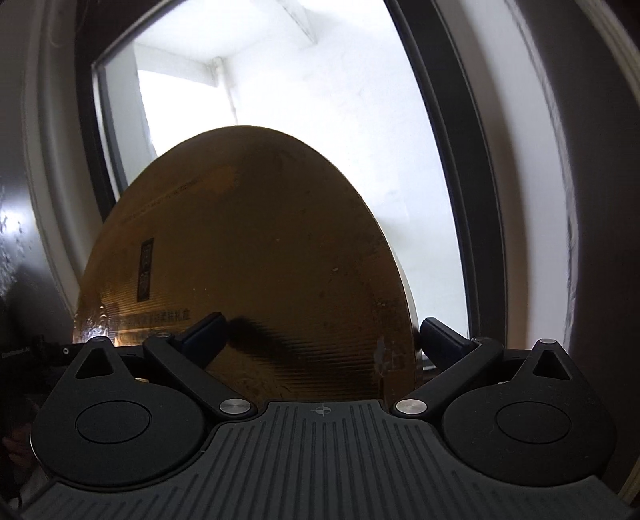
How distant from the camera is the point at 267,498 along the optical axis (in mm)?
36

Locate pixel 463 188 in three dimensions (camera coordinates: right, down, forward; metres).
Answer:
(0.135, -0.069, 0.272)

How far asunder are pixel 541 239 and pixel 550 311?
0.067m

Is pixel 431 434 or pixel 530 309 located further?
pixel 530 309

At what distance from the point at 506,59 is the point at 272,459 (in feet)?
0.907

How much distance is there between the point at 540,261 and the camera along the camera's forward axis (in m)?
0.224

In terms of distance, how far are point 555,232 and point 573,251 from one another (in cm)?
2.9

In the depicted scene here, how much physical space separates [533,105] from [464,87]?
8.8cm

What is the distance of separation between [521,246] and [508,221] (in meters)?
0.028

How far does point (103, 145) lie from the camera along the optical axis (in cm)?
31.8

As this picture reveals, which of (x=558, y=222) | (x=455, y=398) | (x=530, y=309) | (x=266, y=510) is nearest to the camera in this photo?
(x=266, y=510)

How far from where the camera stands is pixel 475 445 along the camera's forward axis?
4.5cm

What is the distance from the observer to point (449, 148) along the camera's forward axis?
0.267 m

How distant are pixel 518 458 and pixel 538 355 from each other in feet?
0.153

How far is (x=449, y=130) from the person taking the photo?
256 millimetres

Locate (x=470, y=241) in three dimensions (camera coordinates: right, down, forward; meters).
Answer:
(0.150, -0.016, 0.290)

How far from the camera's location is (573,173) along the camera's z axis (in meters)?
0.142

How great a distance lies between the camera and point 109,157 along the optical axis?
0.330m

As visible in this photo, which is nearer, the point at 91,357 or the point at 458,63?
the point at 91,357

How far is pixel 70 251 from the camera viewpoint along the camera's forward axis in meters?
0.287

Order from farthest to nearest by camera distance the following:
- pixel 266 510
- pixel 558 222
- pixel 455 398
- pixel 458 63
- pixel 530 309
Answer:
1. pixel 530 309
2. pixel 458 63
3. pixel 558 222
4. pixel 455 398
5. pixel 266 510

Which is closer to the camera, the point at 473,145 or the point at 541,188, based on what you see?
the point at 541,188

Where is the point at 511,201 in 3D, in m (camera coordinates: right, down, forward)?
(0.177, -0.054, 0.245)
